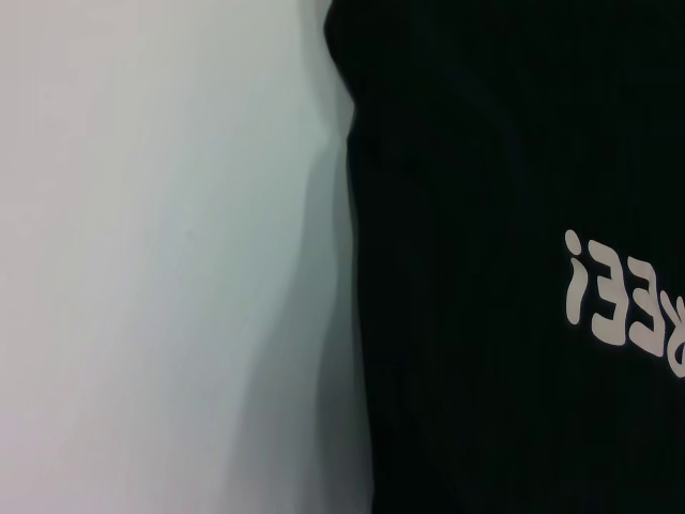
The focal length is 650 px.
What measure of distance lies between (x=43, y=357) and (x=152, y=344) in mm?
27

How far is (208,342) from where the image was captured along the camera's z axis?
18.4cm

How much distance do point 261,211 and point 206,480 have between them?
0.268ft

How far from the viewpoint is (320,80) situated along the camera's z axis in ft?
0.781

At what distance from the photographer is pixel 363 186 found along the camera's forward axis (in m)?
0.233

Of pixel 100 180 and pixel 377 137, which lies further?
pixel 377 137

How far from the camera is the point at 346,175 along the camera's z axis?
9.32 inches

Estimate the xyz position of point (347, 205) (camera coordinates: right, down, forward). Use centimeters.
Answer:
(0.4, -2.0, 23.3)

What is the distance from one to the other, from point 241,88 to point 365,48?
0.058 m

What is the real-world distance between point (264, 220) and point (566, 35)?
0.838ft

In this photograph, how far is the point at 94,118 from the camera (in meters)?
0.177

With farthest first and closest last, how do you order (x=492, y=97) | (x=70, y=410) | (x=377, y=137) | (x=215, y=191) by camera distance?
(x=492, y=97) > (x=377, y=137) > (x=215, y=191) > (x=70, y=410)

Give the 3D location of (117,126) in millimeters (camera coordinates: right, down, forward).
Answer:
(-60, -37, 180)

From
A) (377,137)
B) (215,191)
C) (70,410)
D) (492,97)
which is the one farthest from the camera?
(492,97)

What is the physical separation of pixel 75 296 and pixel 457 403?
0.139 m

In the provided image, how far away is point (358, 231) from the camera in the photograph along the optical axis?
9.21 inches

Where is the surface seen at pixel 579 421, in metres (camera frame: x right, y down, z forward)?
(0.111, 0.073, 0.299)

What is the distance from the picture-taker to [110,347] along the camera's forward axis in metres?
0.166

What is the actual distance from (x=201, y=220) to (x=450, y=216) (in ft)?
0.336

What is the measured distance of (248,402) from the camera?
18.9cm

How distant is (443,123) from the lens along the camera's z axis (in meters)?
0.258

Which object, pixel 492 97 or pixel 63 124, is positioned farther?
pixel 492 97
